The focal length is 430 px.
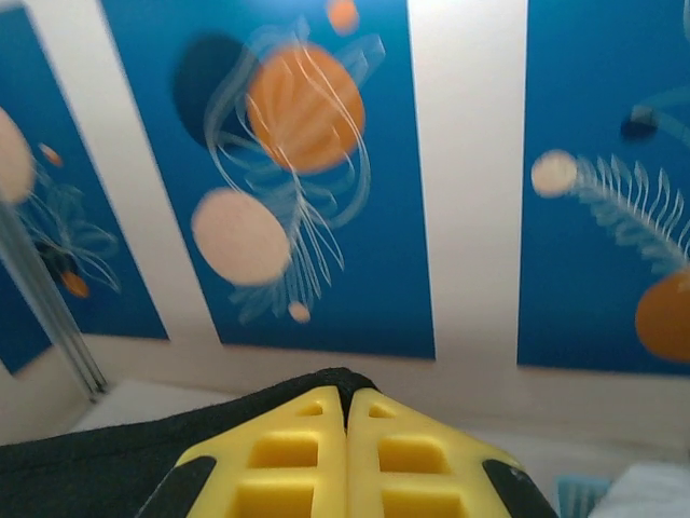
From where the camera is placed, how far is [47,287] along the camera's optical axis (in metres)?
0.89

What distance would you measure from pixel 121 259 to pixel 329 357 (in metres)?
0.43

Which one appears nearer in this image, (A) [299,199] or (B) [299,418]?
(B) [299,418]

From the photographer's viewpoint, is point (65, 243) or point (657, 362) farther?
point (65, 243)

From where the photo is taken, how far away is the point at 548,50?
17.71 inches

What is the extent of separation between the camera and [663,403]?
24.13 inches

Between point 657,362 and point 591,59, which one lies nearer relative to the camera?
point 591,59

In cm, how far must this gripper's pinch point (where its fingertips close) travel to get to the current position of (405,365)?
64.9

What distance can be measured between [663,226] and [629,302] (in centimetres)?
11.2

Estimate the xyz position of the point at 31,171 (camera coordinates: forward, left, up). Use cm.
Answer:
(75.0, 55.7, 15.7)

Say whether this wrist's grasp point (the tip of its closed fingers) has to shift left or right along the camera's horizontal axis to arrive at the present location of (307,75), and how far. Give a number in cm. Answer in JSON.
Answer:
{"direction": "left", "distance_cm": 4.6}

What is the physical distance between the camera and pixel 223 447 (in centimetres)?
6.7

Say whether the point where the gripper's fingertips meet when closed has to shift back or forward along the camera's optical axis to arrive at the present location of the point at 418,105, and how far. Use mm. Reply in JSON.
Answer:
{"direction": "forward", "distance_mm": 420}

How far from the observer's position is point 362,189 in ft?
1.93

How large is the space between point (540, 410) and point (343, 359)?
0.33 meters

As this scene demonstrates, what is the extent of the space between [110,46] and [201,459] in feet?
2.28

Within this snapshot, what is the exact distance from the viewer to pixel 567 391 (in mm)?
650

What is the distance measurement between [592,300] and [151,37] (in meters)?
0.69

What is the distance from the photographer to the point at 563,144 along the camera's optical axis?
0.49m

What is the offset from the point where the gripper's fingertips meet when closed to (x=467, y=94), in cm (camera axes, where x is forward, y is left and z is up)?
(39.9, -14.4, 22.6)

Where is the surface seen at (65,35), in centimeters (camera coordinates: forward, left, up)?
(60.4, 40.0, 32.2)

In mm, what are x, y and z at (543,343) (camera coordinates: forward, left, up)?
(623, -297, -125)

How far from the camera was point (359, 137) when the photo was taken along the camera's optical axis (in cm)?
55.4

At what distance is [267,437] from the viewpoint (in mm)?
71

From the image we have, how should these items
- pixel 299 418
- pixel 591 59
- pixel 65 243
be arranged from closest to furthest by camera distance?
pixel 299 418 → pixel 591 59 → pixel 65 243

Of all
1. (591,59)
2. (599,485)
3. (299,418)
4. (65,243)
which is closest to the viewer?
(299,418)

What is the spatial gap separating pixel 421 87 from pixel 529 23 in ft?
0.42
